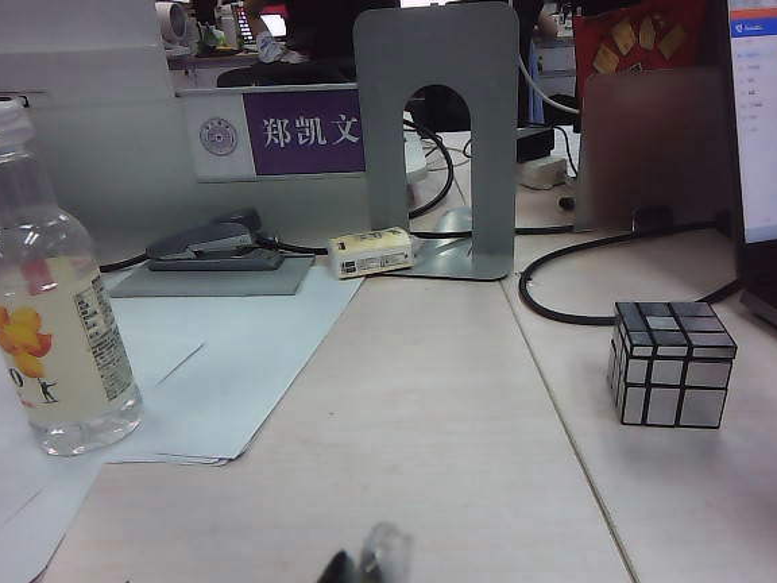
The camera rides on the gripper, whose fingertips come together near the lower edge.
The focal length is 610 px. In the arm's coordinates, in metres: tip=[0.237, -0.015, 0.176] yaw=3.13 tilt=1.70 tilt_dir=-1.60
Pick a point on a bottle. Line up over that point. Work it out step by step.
Bottle: pixel (35, 275)
Going straight down, the gripper lands: below the image
Gap right in the image ≈ -0.199 m
Gap up in the image ≈ 0.237 m
Image right, in the arm's axes = (cos(yaw), sin(yaw)) = (cos(3.13), sin(3.13)) = (-1.000, 0.012)
Image up, in the arm's axes = (-sin(yaw), cos(yaw)) = (-0.012, -1.000)
Move = gap right × image right + gap up × image up = -0.199 × (-1.000, 0.012) + 0.237 × (-0.012, -1.000) = (0.196, -0.239) m
Goal = tip + move = (0.237, -0.015) + (0.196, -0.239) = (0.433, -0.254) m
Distance to move = √(0.196² + (-0.239)²) = 0.309 m
Lined up to begin with (within 0.02 m)? 0.309 ≥ 0.02, so no
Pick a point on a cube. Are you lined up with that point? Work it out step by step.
Cube: pixel (671, 350)
Going straight down, the gripper lands: below the image
Gap right in the image ≈ 0.147 m
Gap up in the image ≈ 0.246 m
Image right, in the arm's axes = (cos(yaw), sin(yaw)) = (cos(3.13), sin(3.13)) = (-1.000, 0.012)
Image up, in the arm's axes = (-sin(yaw), cos(yaw)) = (-0.012, -1.000)
Move = gap right × image right + gap up × image up = 0.147 × (-1.000, 0.012) + 0.246 × (-0.012, -1.000) = (-0.150, -0.244) m
Goal = tip + move = (0.237, -0.015) + (-0.150, -0.244) = (0.087, -0.259) m
Distance to move = √((-0.150)² + (-0.244)²) = 0.286 m
Lined up (within 0.02 m)? 0.286 ≥ 0.02, so no
